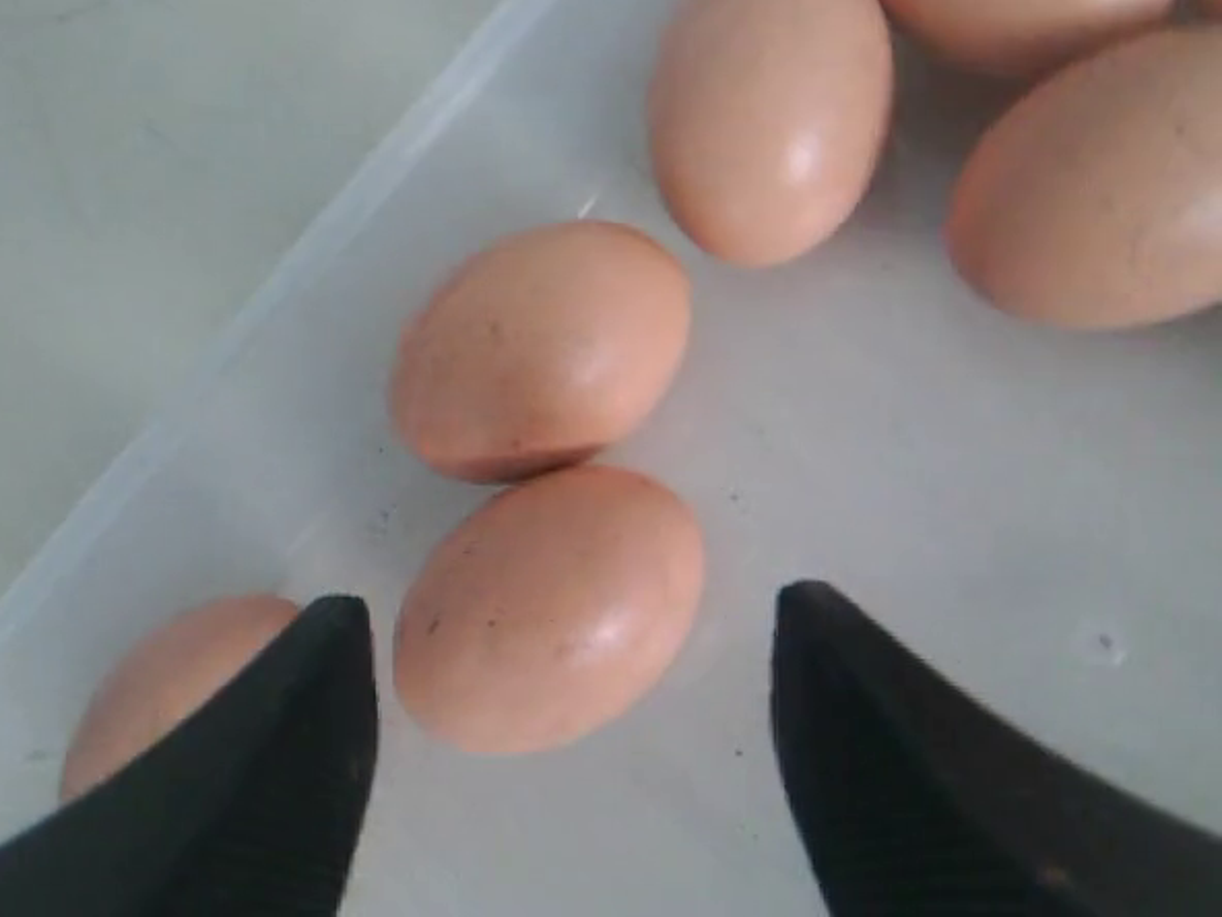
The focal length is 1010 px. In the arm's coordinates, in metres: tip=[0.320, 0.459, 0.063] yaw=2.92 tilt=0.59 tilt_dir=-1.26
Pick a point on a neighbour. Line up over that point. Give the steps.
Neighbour: pixel (543, 350)
Spot straight below the gripper: (627, 642)
Offset right in the picture ≈ -0.015 m
Offset up in the picture ≈ 0.045 m
Picture right, in the arm's axes = (cos(yaw), sin(yaw)) = (cos(2.92), sin(2.92)) = (-0.976, 0.220)
Picture up, in the arm's axes = (-sin(yaw), cos(yaw)) = (-0.220, -0.976)
Move = offset right × picture right + offset up × picture up = -0.015 × (-0.976, 0.220) + 0.045 × (-0.220, -0.976) = (0.005, -0.047) m
New position = tip + move = (0.320, 0.459) + (0.005, -0.047) = (0.325, 0.412) m
Length of the move = √(0.005² + (-0.047)²) = 0.047 m
Lined up already (within 0.02 m)? 0.047 ≥ 0.02, so no
